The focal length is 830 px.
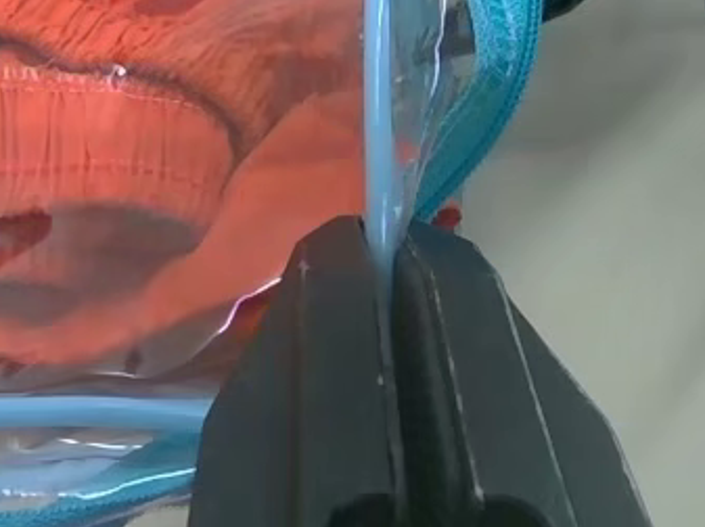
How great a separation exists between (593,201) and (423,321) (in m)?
0.138

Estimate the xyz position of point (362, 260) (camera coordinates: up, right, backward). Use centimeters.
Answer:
(0.0, 0.1, -8.0)

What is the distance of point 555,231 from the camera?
0.638 feet

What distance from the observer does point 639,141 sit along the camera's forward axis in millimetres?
213

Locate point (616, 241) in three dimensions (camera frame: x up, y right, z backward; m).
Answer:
(0.005, 0.061, -0.195)

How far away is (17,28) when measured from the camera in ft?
0.470

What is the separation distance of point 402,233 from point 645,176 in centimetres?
14.0

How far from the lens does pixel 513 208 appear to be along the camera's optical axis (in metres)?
0.197

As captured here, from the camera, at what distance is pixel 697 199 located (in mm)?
207

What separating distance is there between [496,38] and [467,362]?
0.184ft

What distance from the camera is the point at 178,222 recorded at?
4.94 inches

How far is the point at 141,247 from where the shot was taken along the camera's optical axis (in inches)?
4.97

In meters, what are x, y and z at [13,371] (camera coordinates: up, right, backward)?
(-0.016, -0.051, -0.124)

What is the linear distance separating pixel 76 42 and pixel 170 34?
1.7 cm

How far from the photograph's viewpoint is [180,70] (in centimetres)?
14.1

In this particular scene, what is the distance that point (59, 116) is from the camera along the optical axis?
13.2 cm

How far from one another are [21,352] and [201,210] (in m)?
0.035

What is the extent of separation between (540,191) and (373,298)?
134 millimetres
